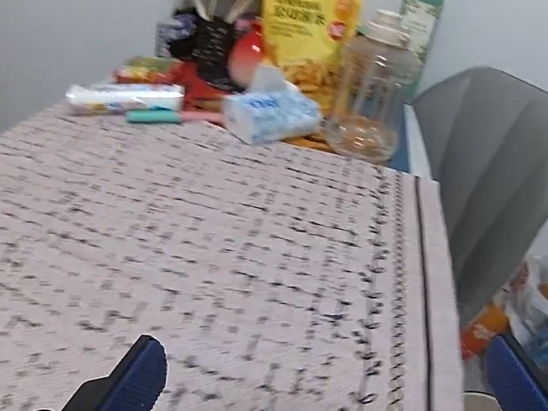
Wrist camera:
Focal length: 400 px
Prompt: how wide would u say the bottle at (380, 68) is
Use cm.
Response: About 10.4 centimetres across.

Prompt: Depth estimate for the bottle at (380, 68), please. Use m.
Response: It's roughly 0.547 metres from the lens.

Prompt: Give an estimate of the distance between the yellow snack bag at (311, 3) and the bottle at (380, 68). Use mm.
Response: The distance is about 240 millimetres.

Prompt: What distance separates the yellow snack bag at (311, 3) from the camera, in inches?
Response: 26.0 inches.

